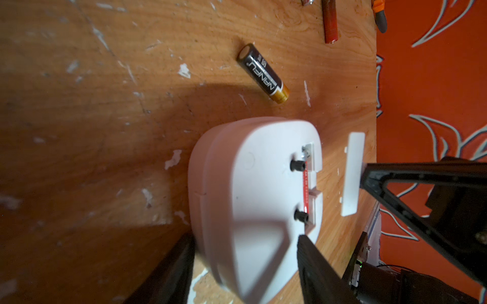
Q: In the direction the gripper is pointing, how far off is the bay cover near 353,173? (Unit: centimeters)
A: 4.8cm
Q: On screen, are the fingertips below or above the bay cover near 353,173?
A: Below
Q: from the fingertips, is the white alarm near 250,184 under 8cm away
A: Yes
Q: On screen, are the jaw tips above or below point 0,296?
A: Above
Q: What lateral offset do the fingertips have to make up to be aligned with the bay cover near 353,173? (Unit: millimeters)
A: Right by 84mm
